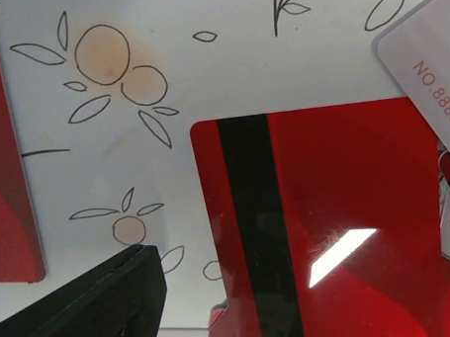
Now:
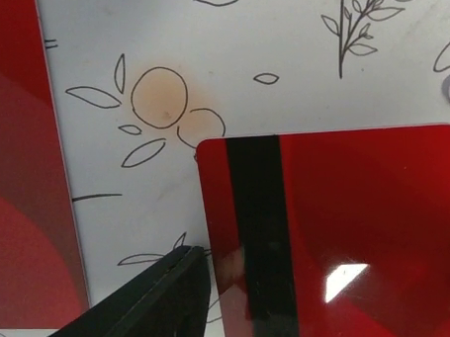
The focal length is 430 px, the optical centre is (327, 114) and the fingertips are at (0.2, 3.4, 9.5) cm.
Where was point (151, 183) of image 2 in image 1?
[98, 138]
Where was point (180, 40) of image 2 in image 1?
out of view
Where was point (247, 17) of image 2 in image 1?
out of view
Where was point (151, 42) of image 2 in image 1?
out of view
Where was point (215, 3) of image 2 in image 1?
out of view
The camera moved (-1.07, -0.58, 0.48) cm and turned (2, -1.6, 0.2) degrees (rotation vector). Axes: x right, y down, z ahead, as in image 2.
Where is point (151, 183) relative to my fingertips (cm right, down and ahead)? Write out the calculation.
In image 1: (98, 138)
Lens distortion: small
With the camera's turn undone = (98, 138) rotated by (-2, 1.6, -0.2) degrees = (113, 153)
Disparity in x = 113 - 151 = -38 px
Pixels from centre = 113 - 327 = -214 px
Depth = (focal length * move right - pixels from centre * move ahead) / disparity = (430 * (-1.07) - (-214) * 0.48) / (-38) = (-460.1 - (-102.72)) / (-38) = -357.38 / (-38) = 9.4 cm
Right of the camera = (x - centre x) * depth / focal length = (151 - 327) * 9.4 / 430 = -3.8 cm
Down from the camera = (y - centre y) * depth / focal length = (183 - 114) * 9.4 / 430 = 1.5 cm
From the fingertips = (right, down, depth) - fingertips = (-3.8, 1.5, 9.4) - (0.2, 3.4, 9.5) = (-4.0, -1.9, -0.1) cm
If I closed now, would that point be between the fingertips? no
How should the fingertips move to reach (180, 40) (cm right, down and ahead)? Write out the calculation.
In image 1: out of view, so can't triangulate
Depth ~ 8.1 cm
Right of the camera = (x - centre x) * depth / focal length = (180 - 327) * 8.1 / 430 = -2.8 cm
Down from the camera = (y - centre y) * depth / focal length = (40 - 114) * 8.1 / 430 = -1.4 cm
From the fingertips = (right, down, depth) - fingertips = (-2.8, -1.4, 8.1) - (0.2, 3.4, 9.5) = (-3.0, -4.8, -1.4) cm
If I closed now, would that point be between the fingertips? no
